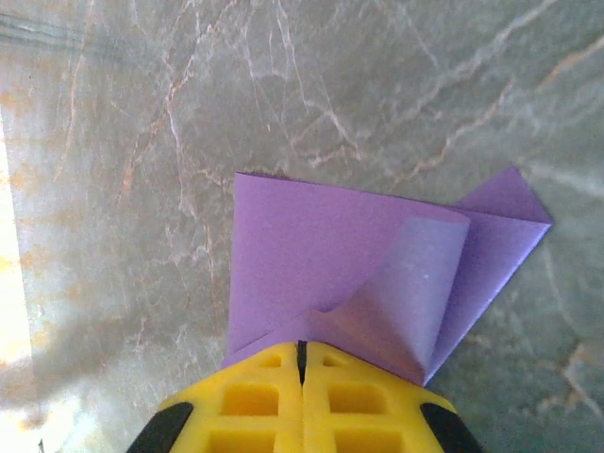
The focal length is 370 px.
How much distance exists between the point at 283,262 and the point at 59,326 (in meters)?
0.380

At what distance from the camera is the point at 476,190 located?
0.206ft

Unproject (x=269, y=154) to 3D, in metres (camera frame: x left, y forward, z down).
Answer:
(0.010, 0.102, -0.019)

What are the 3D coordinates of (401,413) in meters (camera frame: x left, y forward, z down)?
(-0.016, 0.061, 0.032)

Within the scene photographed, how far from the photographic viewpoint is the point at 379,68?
7.4 cm

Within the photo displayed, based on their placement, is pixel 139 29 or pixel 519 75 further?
pixel 139 29

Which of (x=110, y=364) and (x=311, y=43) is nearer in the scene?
(x=311, y=43)

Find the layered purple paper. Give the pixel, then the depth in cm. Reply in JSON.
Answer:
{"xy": [321, 256], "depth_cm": 8.9}

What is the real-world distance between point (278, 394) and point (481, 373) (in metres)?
0.037

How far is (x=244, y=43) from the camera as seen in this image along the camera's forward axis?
106 millimetres

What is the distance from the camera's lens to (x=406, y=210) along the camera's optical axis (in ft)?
0.233

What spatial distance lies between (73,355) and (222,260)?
0.302 m

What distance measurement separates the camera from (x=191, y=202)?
139mm

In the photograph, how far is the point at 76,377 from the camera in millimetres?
332

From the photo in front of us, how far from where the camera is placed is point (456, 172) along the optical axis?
6.5cm

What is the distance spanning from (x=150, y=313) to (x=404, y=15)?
0.169m

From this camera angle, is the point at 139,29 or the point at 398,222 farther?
the point at 139,29

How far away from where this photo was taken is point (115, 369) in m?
0.238
